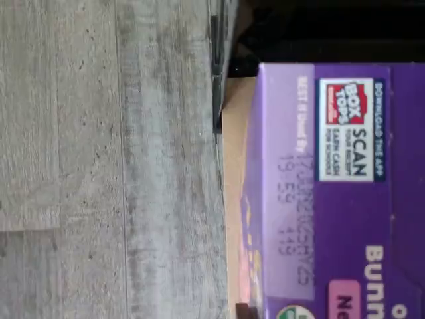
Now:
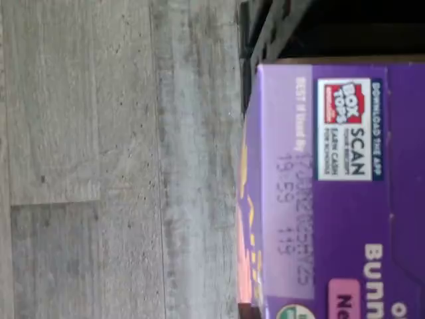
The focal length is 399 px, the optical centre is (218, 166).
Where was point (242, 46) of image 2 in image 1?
[212, 62]
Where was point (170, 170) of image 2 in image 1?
[136, 195]
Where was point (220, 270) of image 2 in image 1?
[189, 305]
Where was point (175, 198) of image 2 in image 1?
[141, 225]
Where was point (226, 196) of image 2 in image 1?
[196, 223]
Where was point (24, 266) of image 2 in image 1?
out of view
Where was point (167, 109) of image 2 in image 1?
[133, 129]
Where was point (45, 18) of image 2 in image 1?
[5, 34]
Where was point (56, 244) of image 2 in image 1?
[12, 275]
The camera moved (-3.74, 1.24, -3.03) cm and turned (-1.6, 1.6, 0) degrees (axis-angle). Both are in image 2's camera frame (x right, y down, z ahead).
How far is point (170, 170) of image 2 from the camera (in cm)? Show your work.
Same point in image 1: (136, 195)
Lens distortion: small
Corrected for the turn = (136, 195) rotated by (1.6, -1.6, 0) degrees = (124, 184)
Shift in x = 124 - 170 = -46 px
Pixels from centre = 124 - 218 = -94 px
Depth = (focal length * move right - pixels from centre * move ahead) / shift = (399 * (-3.74) - (-94) * (-3.03)) / (-46) = (-1492.26 - 284.82) / (-46) = -1777.08 / (-46) = 38.6 cm
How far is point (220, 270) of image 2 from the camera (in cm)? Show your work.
Same point in image 1: (189, 305)
Lens distortion: small
Corrected for the turn = (189, 305) rotated by (1.6, -1.6, 0) degrees = (178, 293)
Shift in x = 178 - 220 = -42 px
Pixels from centre = 178 - 218 = -40 px
Depth = (focal length * move right - pixels from centre * move ahead) / shift = (399 * (-3.74) - (-40) * (-3.03)) / (-42) = (-1492.26 - 121.2) / (-42) = -1613.46 / (-42) = 38.4 cm
